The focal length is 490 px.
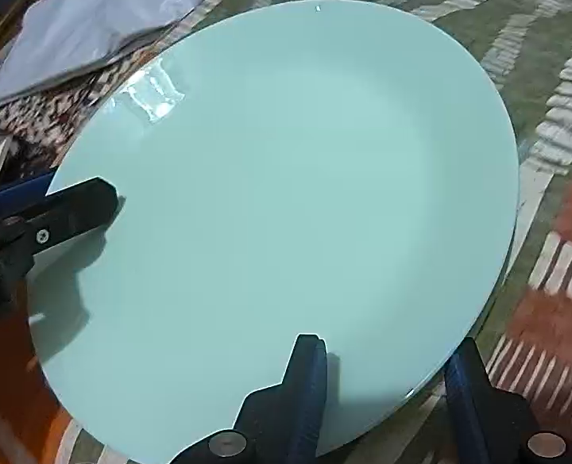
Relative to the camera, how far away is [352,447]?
118mm

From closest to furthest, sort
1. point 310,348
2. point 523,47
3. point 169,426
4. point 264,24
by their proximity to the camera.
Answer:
point 310,348 < point 169,426 < point 523,47 < point 264,24

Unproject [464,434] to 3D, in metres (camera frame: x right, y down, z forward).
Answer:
(0.033, 0.040, 0.085)

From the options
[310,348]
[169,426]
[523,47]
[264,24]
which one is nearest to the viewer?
[310,348]

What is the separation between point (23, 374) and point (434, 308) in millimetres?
167

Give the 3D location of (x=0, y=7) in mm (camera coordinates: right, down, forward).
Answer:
(-578, -424, 768)

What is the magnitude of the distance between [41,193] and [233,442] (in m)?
0.166

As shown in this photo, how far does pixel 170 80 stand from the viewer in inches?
8.23

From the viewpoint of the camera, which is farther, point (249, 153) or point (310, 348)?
point (249, 153)

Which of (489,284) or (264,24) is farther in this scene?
(264,24)

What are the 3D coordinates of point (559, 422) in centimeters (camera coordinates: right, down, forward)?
(6.3, 4.6, 9.7)

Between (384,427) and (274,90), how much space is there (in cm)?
13.2

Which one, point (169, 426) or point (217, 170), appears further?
point (217, 170)

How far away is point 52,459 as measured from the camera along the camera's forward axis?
159 millimetres

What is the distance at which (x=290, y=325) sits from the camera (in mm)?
143

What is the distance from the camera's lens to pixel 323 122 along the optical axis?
0.173 m

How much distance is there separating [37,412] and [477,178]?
0.183 m

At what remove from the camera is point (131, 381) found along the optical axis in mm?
148

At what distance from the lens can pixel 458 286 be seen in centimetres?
11.9

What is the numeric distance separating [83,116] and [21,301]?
396 mm

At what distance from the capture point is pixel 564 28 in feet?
0.502

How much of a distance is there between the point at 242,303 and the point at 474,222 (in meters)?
0.075

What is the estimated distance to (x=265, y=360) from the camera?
140 mm
